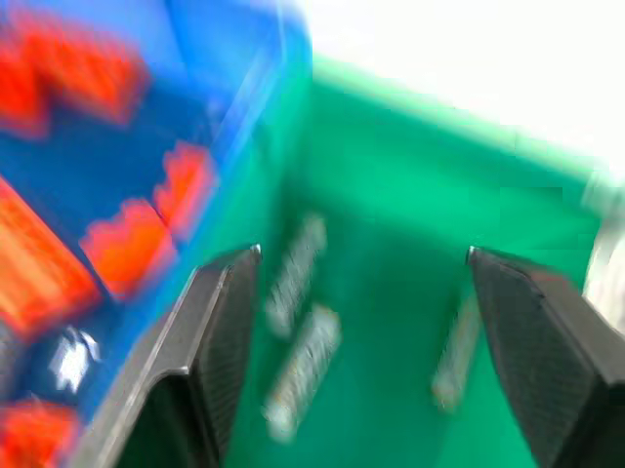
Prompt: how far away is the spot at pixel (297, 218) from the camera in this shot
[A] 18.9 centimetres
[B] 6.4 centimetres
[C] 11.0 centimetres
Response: [A]

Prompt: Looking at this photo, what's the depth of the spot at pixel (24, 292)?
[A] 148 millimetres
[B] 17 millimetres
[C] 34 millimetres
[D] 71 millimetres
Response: [A]

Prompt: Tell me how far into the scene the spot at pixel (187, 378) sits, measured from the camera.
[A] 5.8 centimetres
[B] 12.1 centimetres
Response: [A]

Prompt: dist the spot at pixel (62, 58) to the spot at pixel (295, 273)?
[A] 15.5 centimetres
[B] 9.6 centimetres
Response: [A]

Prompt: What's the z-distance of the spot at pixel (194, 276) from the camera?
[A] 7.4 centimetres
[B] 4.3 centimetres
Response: [A]

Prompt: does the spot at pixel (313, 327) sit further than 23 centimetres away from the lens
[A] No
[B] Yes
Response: [A]

